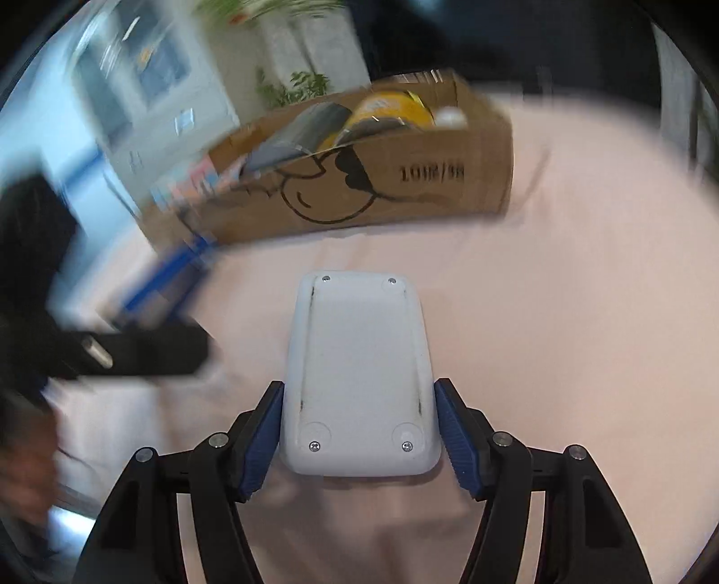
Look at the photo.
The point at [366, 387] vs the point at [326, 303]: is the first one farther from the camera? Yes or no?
No
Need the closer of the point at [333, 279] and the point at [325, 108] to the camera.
The point at [333, 279]
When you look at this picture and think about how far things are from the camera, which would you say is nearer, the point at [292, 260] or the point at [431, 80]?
The point at [292, 260]
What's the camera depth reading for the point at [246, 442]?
7.4 cm
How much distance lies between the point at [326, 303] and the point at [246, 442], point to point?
7.8 cm
